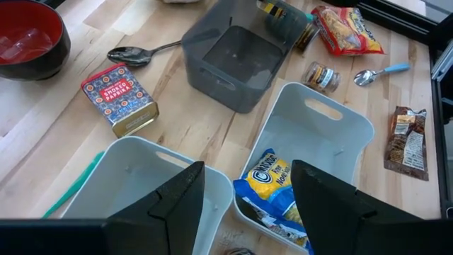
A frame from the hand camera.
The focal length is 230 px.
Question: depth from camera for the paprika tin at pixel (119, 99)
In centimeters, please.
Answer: 29.7 cm.

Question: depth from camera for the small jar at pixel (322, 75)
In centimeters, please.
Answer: 39.2 cm.

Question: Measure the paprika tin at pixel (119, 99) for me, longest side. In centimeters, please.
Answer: 9.0 cm.

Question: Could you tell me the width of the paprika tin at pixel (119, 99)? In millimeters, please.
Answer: 61 mm.

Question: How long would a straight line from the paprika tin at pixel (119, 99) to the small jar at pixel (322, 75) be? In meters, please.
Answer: 0.322 m.

